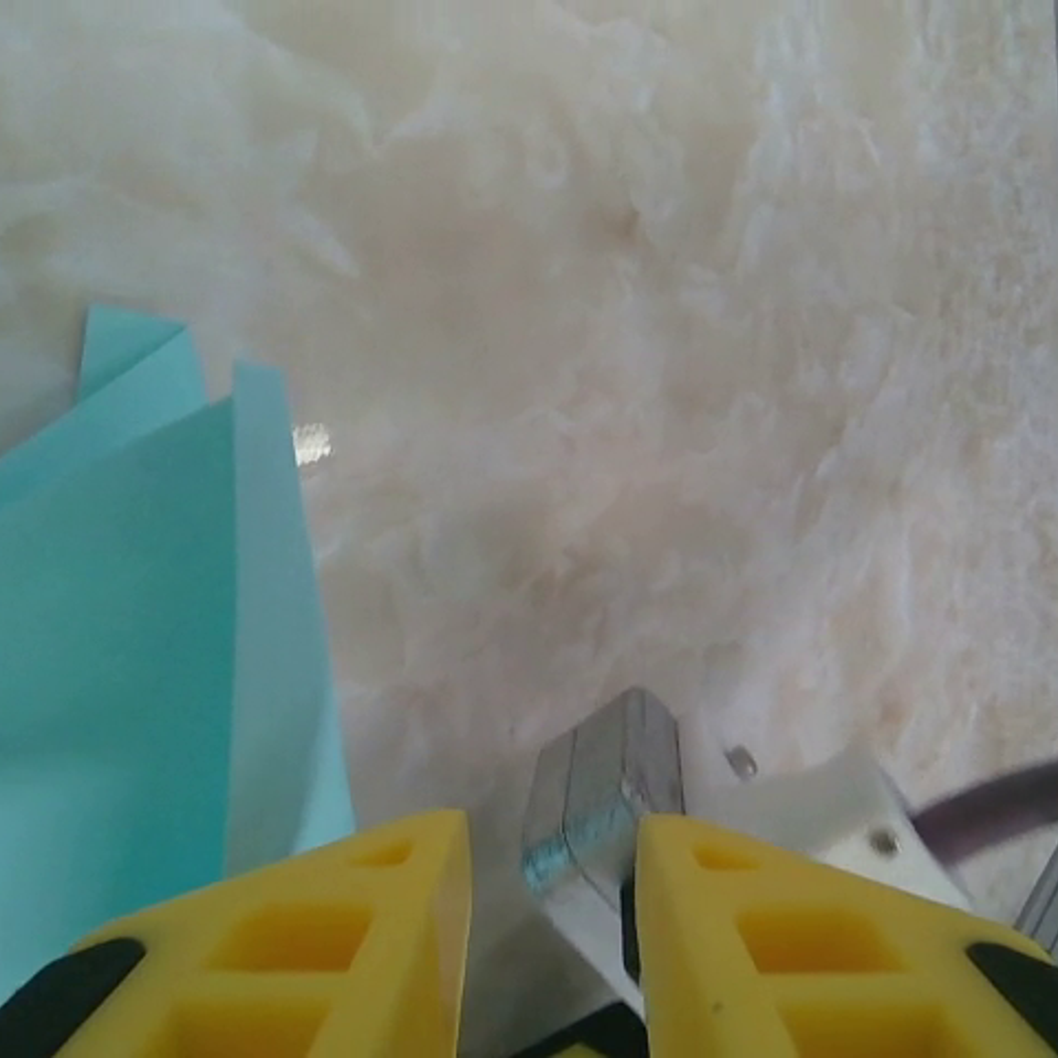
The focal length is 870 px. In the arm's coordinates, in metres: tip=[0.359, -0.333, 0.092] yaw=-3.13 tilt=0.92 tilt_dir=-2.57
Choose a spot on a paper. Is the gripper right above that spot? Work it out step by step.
Paper: pixel (100, 717)
Where the gripper would land: (223, 734)
Gap right in the image ≈ -0.019 m
Gap up in the image ≈ 0.005 m
Image right, in the arm's axes = (cos(yaw), sin(yaw)) = (cos(-3.13), sin(-3.13)) = (-1.000, -0.012)
Image up, in the arm's axes = (-sin(yaw), cos(yaw)) = (0.012, -1.000)
Move = gap right * image right + gap up * image up = -0.019 * (-1.000, -0.012) + 0.005 * (0.012, -1.000) = (0.019, -0.005) m
New position = tip + move = (0.359, -0.333) + (0.019, -0.005) = (0.378, -0.338) m
Length of the move = sqrt(0.019^2 + (-0.005)^2) = 0.01965 m
Lined up (within 0.02 m)? 0.01965 < 0.02, so yes
